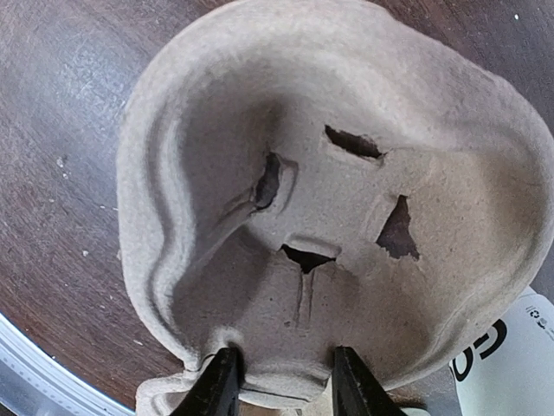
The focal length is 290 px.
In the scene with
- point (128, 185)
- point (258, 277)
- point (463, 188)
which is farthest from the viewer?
point (258, 277)

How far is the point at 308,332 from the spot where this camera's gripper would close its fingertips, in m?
0.014

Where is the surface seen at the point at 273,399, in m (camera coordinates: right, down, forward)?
(-0.003, 0.069, 0.089)

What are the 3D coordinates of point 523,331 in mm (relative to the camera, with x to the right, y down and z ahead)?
(104, 54, 88)

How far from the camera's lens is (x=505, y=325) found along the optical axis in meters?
0.096

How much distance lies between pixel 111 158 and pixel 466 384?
7.04 inches

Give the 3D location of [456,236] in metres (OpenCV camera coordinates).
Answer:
(0.055, 0.010, 0.081)

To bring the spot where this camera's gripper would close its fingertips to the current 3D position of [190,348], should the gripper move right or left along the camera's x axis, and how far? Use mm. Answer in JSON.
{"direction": "left", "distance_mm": 30}

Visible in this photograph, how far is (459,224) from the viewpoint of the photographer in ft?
0.265

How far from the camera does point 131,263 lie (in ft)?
0.215

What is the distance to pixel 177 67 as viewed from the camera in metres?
0.049

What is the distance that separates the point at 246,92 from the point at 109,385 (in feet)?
0.797

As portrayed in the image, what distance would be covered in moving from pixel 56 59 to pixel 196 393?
12.1 cm

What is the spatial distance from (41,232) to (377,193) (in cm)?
15.4

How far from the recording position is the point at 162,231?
0.207ft

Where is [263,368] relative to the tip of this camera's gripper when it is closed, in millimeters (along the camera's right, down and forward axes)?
(-7, -2, -8)

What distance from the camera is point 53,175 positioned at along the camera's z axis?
0.325 feet

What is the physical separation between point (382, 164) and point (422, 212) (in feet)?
0.074

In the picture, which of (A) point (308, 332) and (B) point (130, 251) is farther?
(A) point (308, 332)

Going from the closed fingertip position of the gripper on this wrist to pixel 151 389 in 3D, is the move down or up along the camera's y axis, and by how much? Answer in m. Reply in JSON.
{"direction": "down", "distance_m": 0.018}

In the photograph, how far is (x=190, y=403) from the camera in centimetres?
5.8

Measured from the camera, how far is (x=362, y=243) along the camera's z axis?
105 millimetres

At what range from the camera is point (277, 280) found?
103mm

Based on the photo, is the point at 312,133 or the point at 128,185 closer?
the point at 128,185

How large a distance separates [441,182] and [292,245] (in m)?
0.057

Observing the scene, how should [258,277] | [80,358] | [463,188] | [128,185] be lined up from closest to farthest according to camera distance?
1. [128,185]
2. [463,188]
3. [258,277]
4. [80,358]

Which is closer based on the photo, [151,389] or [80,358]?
[151,389]
